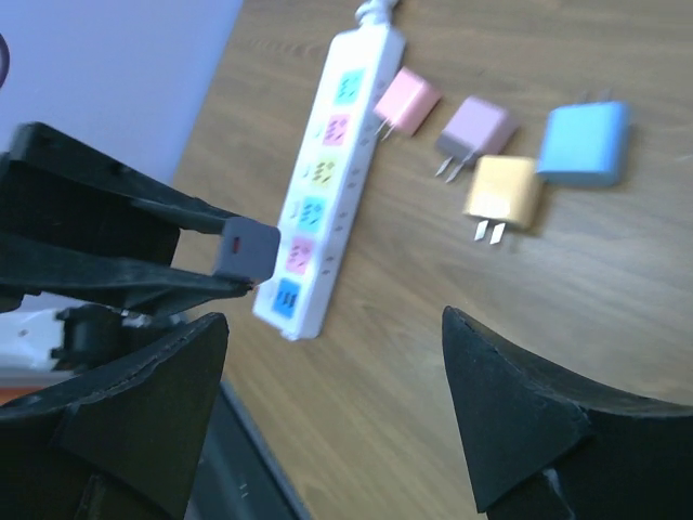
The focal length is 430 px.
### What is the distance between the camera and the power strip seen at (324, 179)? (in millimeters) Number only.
407

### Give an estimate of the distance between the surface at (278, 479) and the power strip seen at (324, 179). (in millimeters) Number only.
293

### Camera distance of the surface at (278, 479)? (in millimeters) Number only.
413

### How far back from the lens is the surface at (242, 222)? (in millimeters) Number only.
217

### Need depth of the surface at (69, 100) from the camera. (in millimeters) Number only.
659

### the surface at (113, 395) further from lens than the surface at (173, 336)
No.

